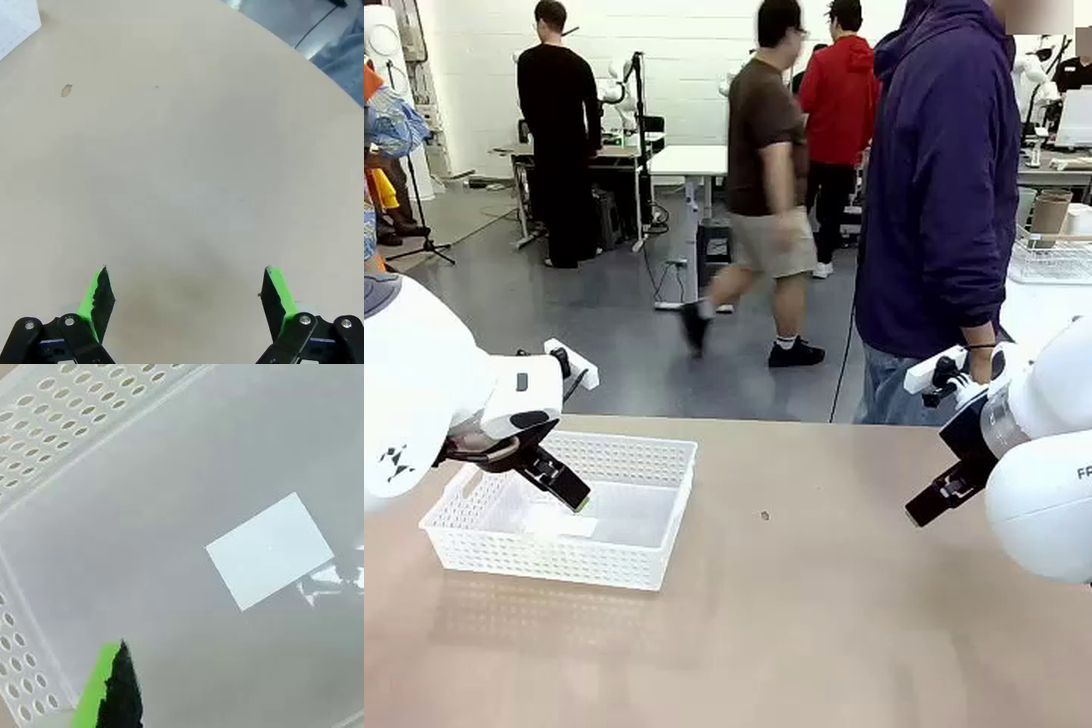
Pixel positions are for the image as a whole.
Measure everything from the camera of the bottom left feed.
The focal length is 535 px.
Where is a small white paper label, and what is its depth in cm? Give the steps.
Position in the image: (264, 549)
Opposite edges: (222, 580), (316, 524)
Size in pixels = √((316 − 222)² + (580 − 524)²) = 109 px
Physical size ≈ 5.0 cm
Depth = focal length × physical size / size in pixels = 535 × 5.0 / 109 = 24.5 cm
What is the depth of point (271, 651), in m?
0.24
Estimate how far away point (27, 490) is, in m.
0.26
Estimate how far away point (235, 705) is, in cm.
23.7
